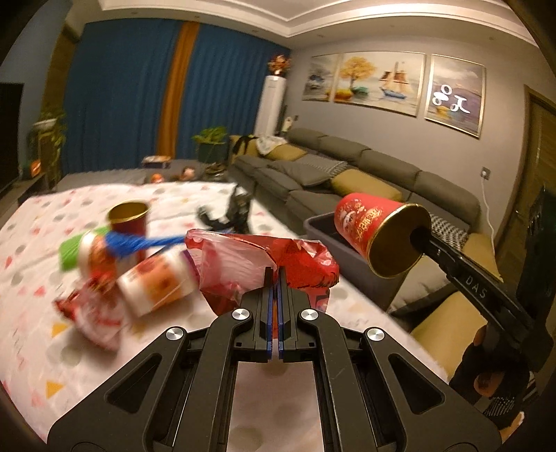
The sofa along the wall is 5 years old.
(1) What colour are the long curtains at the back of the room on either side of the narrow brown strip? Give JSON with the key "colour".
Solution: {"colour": "blue"}
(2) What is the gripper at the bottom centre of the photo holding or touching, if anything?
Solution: It is holding a crumpled red piece of plastic.
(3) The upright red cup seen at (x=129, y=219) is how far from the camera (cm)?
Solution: roughly 23 cm
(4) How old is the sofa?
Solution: 5 years
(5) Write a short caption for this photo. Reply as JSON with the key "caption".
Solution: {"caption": "Two black robot arms working over a cluttered table in a living room"}
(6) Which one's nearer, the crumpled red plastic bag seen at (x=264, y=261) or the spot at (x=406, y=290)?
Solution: the crumpled red plastic bag seen at (x=264, y=261)
